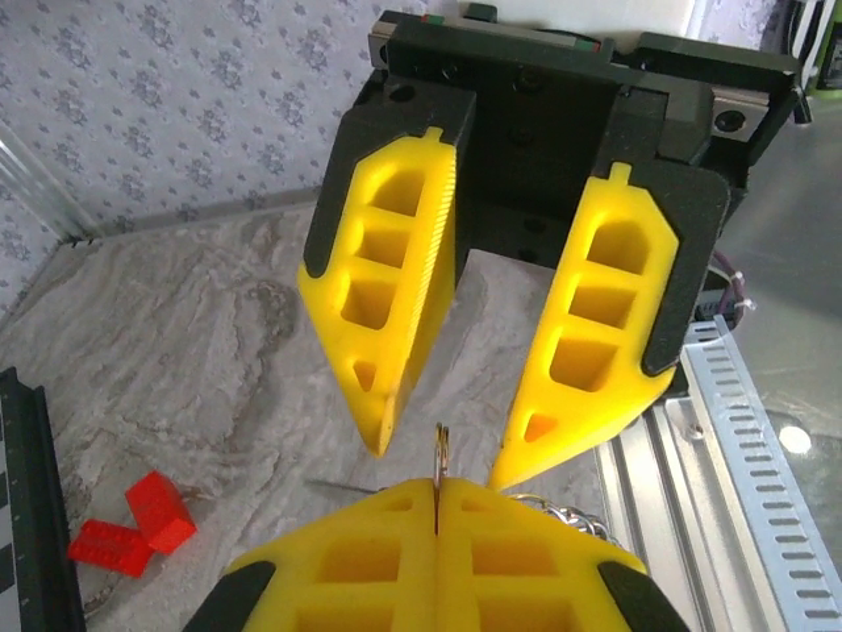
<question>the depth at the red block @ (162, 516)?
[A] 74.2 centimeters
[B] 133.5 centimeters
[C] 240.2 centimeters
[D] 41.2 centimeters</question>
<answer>[D]</answer>
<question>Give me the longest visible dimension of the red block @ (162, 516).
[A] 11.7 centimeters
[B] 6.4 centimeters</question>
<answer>[B]</answer>
